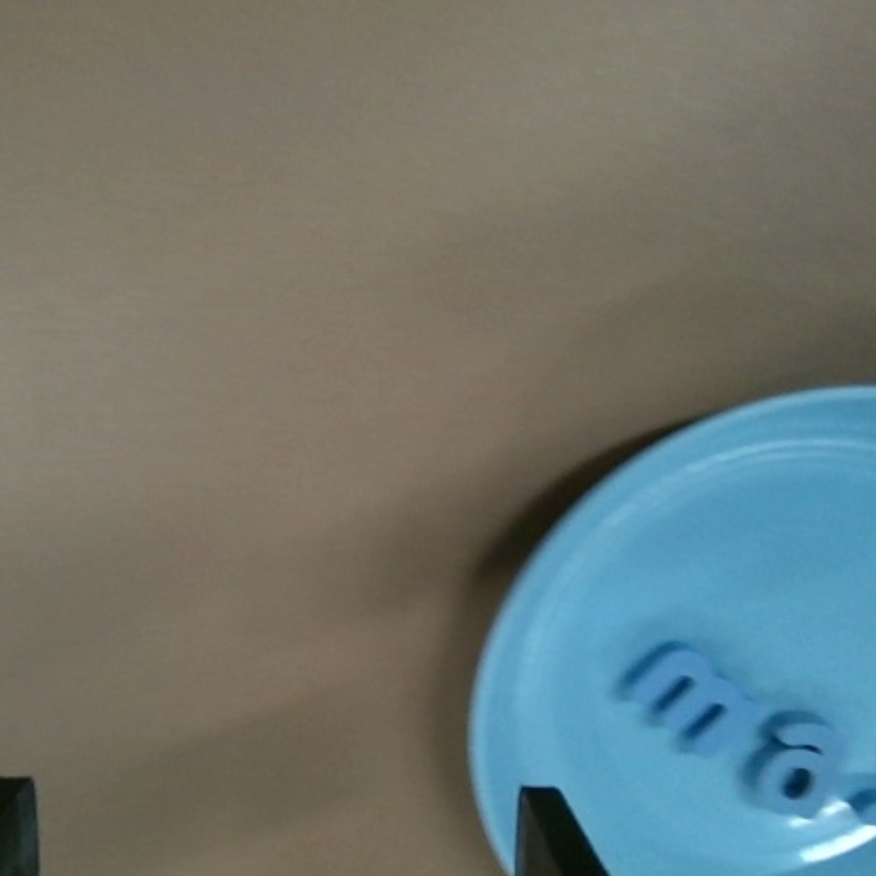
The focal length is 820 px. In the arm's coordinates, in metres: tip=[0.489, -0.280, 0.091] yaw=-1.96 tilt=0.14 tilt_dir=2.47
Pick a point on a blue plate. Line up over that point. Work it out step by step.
Blue plate: at (803, 539)
Where the gripper would land: (308, 643)
Error right in the picture ≈ 0.149 m
Error up in the picture ≈ 0.033 m
Picture right, in the arm's axes = (cos(yaw), sin(yaw)) = (cos(-1.96), sin(-1.96)) = (-0.379, -0.925)
Picture up, in the arm's axes = (-sin(yaw), cos(yaw)) = (0.925, -0.379)
Move = error right * picture right + error up * picture up = 0.149 * (-0.379, -0.925) + 0.033 * (0.925, -0.379) = (-0.026, -0.150) m
Goal = tip + move = (0.489, -0.280) + (-0.026, -0.150) = (0.463, -0.430) m
Distance to move = sqrt((-0.026)^2 + (-0.150)^2) = 0.152 m
Lined up before moving (within 0.02 m)? 0.152 >= 0.02, so no
